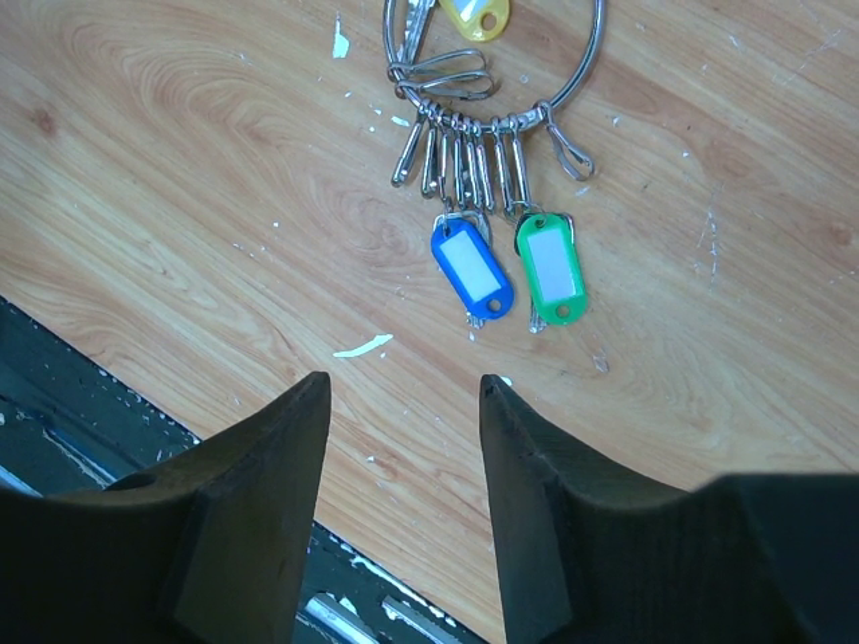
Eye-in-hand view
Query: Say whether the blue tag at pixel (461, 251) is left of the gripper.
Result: no
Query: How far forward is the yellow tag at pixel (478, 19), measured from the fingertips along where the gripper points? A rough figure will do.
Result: ~14 cm
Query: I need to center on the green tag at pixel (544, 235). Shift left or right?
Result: right
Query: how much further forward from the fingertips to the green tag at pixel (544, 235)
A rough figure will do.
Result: ~9 cm
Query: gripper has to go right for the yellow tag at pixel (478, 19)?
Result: yes
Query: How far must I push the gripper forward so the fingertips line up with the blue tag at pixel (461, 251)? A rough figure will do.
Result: ~9 cm
